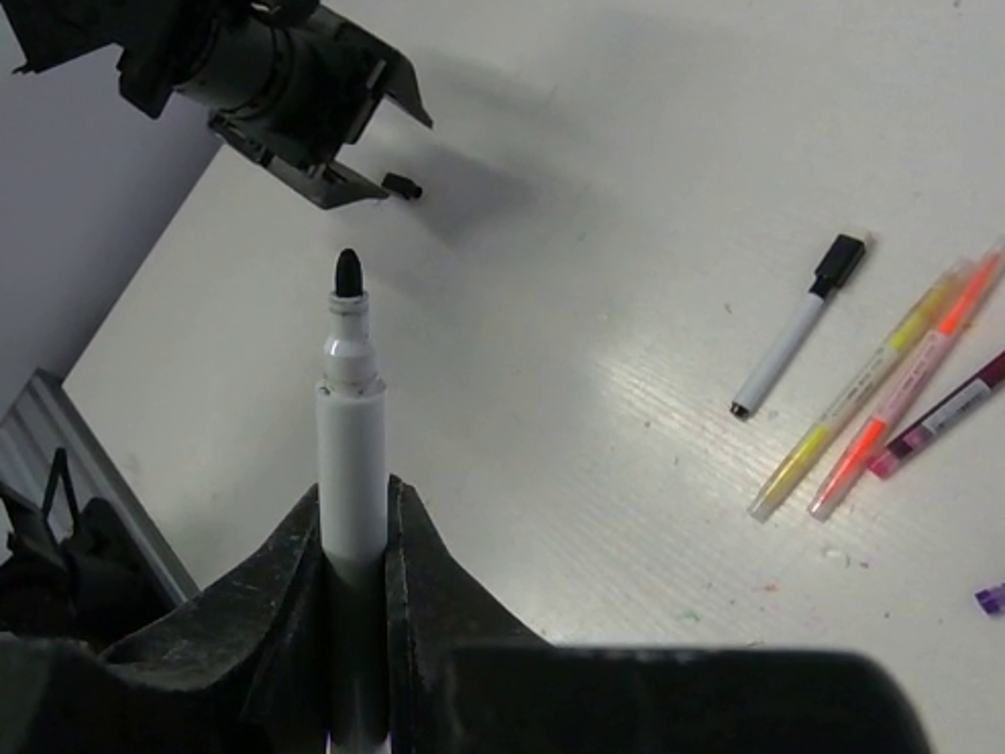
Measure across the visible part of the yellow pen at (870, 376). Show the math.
Actual size ≈ 15.5 cm
Opposite edges: (753, 516), (967, 262)
Size in pixels = sqrt((967 - 753)^2 + (516 - 262)^2) = 332 px
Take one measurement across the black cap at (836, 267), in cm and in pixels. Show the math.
Actual size ≈ 3.3 cm
Opposite edges: (819, 294), (856, 238)
Size in pixels = sqrt((856 - 819)^2 + (294 - 238)^2) = 67 px
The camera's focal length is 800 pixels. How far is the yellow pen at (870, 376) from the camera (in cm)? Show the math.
Depth = focal length * actual size / size in pixels = 800 * 15.5 / 332 = 37.3 cm
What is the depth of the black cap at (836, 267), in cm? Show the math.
Depth = focal length * actual size / size in pixels = 800 * 3.3 / 67 = 39.4 cm
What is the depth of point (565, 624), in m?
0.430
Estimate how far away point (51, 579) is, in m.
0.521
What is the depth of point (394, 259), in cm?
58.0
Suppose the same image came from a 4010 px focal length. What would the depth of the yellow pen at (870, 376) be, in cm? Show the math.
Depth = focal length * actual size / size in pixels = 4010 * 15.5 / 332 = 187.2 cm
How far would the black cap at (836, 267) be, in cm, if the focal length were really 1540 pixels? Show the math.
Depth = focal length * actual size / size in pixels = 1540 * 3.3 / 67 = 75.9 cm
